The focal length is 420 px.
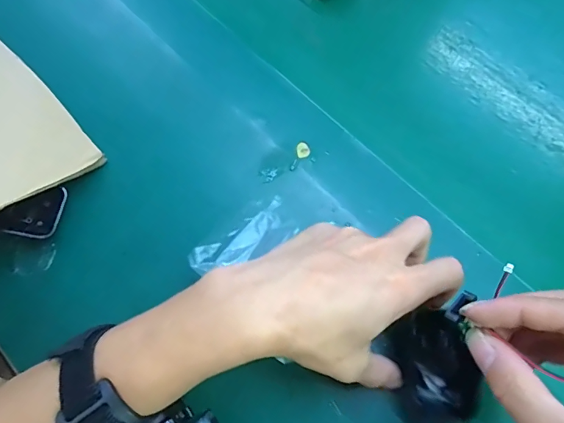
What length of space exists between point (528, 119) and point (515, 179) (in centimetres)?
5.2

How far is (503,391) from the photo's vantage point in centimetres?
19.4

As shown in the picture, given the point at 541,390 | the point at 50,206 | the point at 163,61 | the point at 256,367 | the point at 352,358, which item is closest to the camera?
the point at 541,390

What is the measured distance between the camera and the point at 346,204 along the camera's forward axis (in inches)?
12.70

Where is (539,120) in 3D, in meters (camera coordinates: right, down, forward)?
(0.221, -0.078, 0.359)

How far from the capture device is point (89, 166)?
12.73 inches

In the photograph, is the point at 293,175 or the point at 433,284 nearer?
the point at 433,284

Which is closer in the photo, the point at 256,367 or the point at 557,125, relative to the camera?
the point at 256,367

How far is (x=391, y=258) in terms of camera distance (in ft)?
0.790

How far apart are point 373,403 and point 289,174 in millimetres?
174

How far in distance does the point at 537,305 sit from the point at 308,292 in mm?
106

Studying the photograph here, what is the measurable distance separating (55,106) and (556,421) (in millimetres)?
372

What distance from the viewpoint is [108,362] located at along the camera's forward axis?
218 millimetres

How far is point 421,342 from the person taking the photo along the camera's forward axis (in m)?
0.281

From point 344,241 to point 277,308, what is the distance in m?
0.060

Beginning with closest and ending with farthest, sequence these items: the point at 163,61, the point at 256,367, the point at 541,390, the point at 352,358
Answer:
the point at 541,390, the point at 352,358, the point at 256,367, the point at 163,61

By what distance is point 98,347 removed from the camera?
0.228m

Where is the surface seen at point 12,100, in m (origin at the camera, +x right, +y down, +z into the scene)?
(-0.215, -0.089, 0.334)

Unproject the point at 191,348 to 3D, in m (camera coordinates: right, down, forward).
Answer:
(-0.044, 0.067, 0.206)

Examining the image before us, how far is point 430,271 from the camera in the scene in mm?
243

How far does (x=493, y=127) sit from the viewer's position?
1.184ft

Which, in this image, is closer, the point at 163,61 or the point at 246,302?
the point at 246,302
